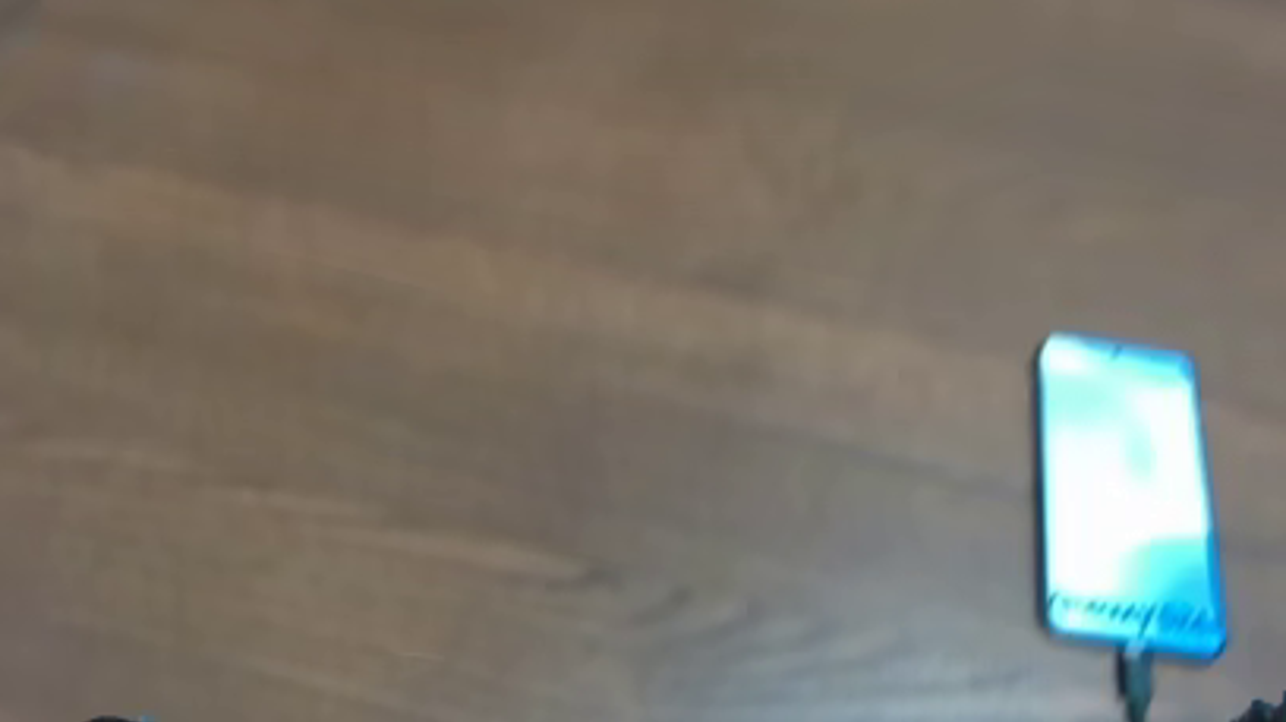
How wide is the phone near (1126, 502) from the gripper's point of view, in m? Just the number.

0.078

